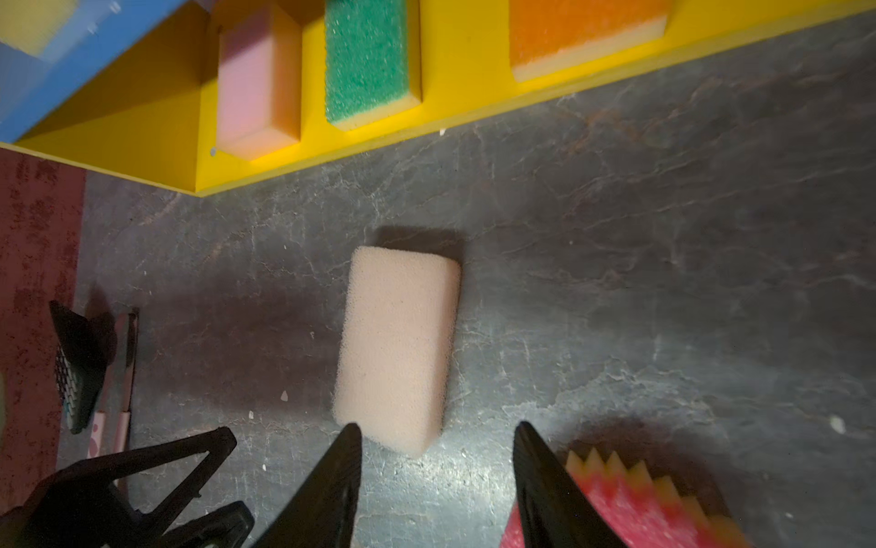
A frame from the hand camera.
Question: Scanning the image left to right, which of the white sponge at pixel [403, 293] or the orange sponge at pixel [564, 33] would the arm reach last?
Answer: The orange sponge.

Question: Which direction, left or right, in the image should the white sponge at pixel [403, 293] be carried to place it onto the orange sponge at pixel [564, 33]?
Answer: Right.

